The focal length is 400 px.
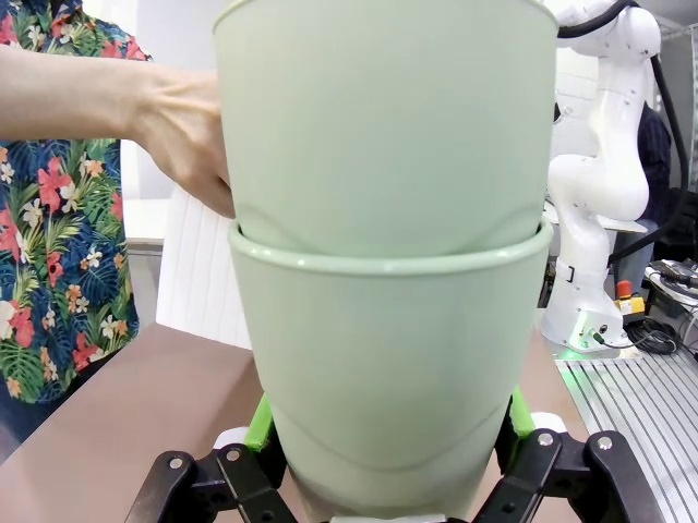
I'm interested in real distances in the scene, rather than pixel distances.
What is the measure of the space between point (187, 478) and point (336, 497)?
0.04 m

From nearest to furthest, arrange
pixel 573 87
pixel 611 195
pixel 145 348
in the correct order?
1. pixel 145 348
2. pixel 611 195
3. pixel 573 87

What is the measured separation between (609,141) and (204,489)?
0.75 metres

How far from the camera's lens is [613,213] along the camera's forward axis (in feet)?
1.99

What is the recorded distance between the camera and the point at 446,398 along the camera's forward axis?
79mm

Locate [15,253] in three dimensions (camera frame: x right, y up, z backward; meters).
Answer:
(-0.440, 0.019, -0.387)

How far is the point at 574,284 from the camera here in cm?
72.5

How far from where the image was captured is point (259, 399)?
42.4 centimetres

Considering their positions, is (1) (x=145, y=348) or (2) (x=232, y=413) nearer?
(2) (x=232, y=413)

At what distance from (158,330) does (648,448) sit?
805 millimetres

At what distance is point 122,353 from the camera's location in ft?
1.61

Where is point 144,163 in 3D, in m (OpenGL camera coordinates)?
(-1.043, 0.527, -1.777)

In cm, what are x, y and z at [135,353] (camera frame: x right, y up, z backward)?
(-30.3, -12.1, -49.5)

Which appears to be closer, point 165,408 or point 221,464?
point 221,464

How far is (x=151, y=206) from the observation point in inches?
54.86

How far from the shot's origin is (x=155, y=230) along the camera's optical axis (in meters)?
1.15

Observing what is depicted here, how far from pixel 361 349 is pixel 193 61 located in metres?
2.57

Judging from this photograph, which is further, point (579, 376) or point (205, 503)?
point (579, 376)

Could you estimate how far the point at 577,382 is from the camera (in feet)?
2.12

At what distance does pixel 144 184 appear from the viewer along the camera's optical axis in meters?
1.80

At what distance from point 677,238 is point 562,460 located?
2797 mm

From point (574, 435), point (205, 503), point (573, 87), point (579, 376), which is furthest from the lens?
point (573, 87)

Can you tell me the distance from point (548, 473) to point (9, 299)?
57.5cm
